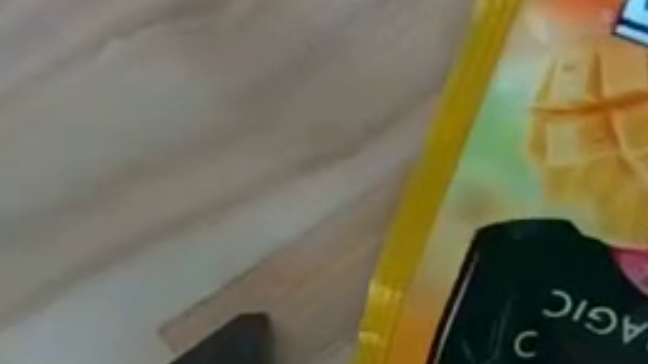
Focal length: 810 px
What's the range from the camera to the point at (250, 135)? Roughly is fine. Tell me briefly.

The point at (250, 135) sits about 4 inches away.

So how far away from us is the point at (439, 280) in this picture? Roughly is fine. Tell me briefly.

The depth is 4 inches.

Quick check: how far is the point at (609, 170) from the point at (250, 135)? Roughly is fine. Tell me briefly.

About 2 inches.

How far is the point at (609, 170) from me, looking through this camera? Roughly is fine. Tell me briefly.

Roughly 4 inches.

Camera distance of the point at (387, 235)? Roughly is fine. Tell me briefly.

I'd estimate 4 inches.

